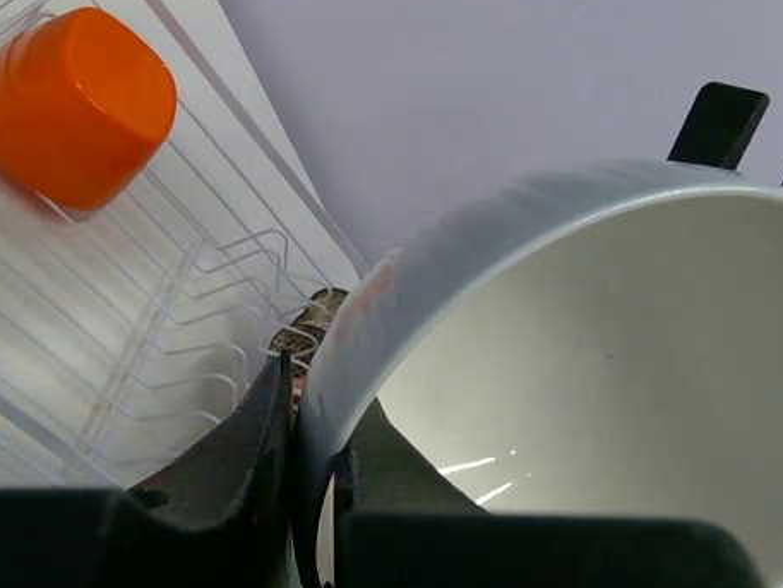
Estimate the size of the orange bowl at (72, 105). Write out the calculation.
Actual size: about 12.1 cm
Edge pixels: (5, 174), (139, 40)
Size in the image = sqrt((139 - 5)^2 + (174 - 40)^2) = 190 px
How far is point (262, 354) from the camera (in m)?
0.61
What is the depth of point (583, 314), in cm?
16.9
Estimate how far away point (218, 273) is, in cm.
59.5
